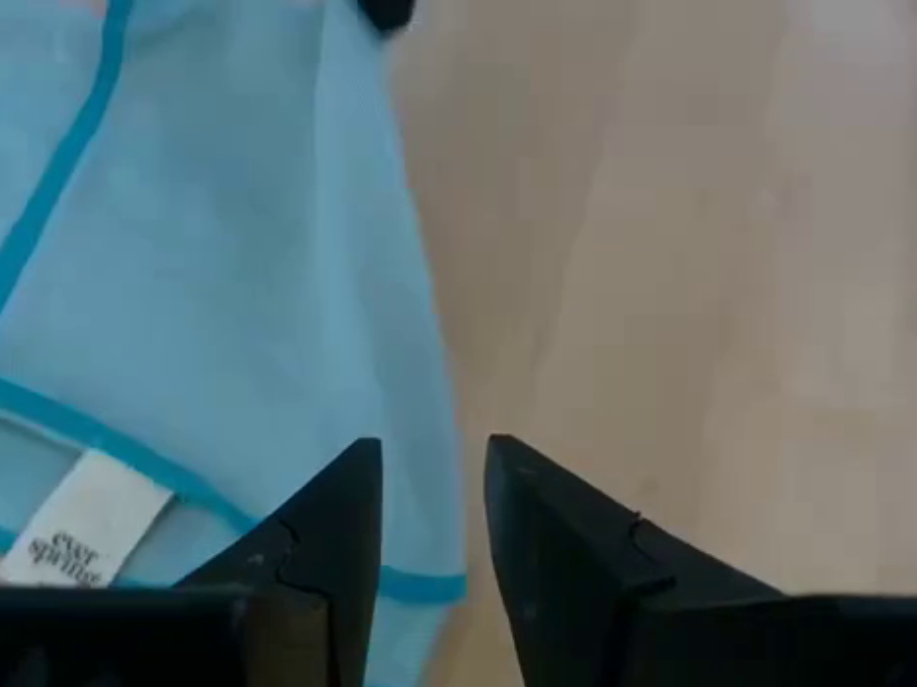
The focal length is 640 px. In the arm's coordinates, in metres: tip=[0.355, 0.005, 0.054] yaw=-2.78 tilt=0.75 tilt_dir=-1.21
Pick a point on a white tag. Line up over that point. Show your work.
White tag: at (87, 528)
Spot straight below the gripper: (420, 523)
Offset right in the image ≈ -0.086 m
Offset up in the image ≈ -0.001 m
Image right, in the arm's axes = (cos(yaw), sin(yaw)) = (cos(-2.78), sin(-2.78)) = (-0.935, -0.354)
Image up, in the arm's axes = (-sin(yaw), cos(yaw)) = (0.354, -0.935)
Move = offset right · image right + offset up · image up = -0.086 · (-0.935, -0.354) + (-0.001) · (0.354, -0.935) = (0.080, 0.031) m
Goal = tip + move = (0.355, 0.005) + (0.080, 0.031) = (0.435, 0.036) m
Length of the move = √(0.080² + 0.031²) = 0.086 m
Lined up to begin with (within 0.02 m)? 0.086 ≥ 0.02, so no
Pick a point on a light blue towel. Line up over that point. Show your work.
Light blue towel: at (83, 242)
Spot straight below the gripper: (420, 523)
Offset right in the image ≈ -0.100 m
Offset up in the image ≈ 0.085 m
Image right, in the arm's axes = (cos(yaw), sin(yaw)) = (cos(-2.78), sin(-2.78)) = (-0.935, -0.354)
Image up, in the arm's axes = (-sin(yaw), cos(yaw)) = (0.354, -0.935)
Move = offset right · image right + offset up · image up = -0.100 · (-0.935, -0.354) + 0.085 · (0.354, -0.935) = (0.124, -0.044) m
Goal = tip + move = (0.355, 0.005) + (0.124, -0.044) = (0.479, -0.039) m
Length of the move = √(0.124² + (-0.044)²) = 0.132 m
Lined up to begin with (within 0.02 m)? 0.132 ≥ 0.02, so no
